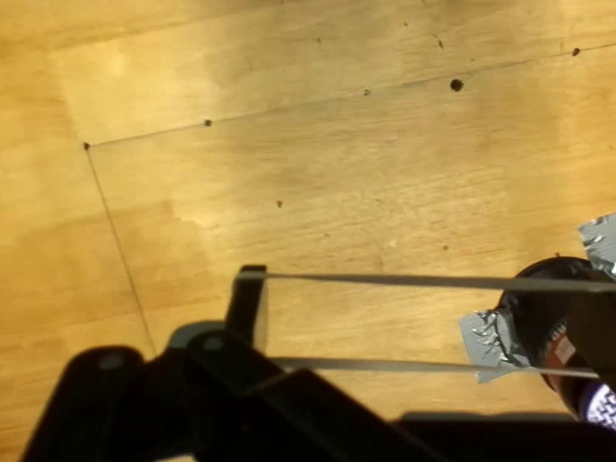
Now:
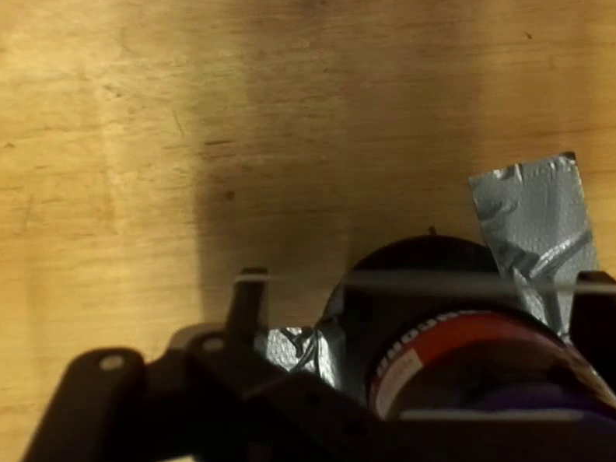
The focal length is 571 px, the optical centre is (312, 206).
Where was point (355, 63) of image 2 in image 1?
[512, 172]
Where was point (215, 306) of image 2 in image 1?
[440, 303]
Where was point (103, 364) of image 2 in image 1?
on the gripper
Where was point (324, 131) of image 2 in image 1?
[496, 209]
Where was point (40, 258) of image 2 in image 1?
[346, 289]
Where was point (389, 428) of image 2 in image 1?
on the gripper
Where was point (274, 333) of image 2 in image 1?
[473, 314]
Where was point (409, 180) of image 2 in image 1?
[544, 230]
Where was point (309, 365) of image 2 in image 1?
[492, 328]
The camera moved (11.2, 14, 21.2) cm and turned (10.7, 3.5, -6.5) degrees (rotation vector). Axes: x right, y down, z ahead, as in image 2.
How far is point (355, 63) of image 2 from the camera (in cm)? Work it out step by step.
Match in image 1: (512, 172)
Lens distortion: small
With the camera's turn undone = (512, 172) rotated by (-10.7, -3.5, 6.5) degrees = (472, 299)
Disparity in y = 299 - 63 = 236 px
Pixels from centre = 299 - 206 = 93 px
Depth = (focal length * move down - pixels from centre * move ahead) / disparity = (571 * 14 - 93 * 21.2) / 236 = (7994 - 1971.6) / 236 = 6022.4 / 236 = 25.5 cm
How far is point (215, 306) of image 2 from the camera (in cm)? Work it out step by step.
Match in image 1: (440, 303)
Lens distortion: small
With the camera's turn undone = (440, 303) rotated by (-10.7, -3.5, 6.5) degrees = (391, 428)
Disparity in x = 391 - 215 = 176 px
Pixels from centre = 391 - 312 = 79 px
Depth = (focal length * move right - pixels from centre * move ahead) / disparity = (571 * 11.2 - 79 * 21.2) / 176 = (6395.2 - 1674.8) / 176 = 4720.4 / 176 = 26.8 cm
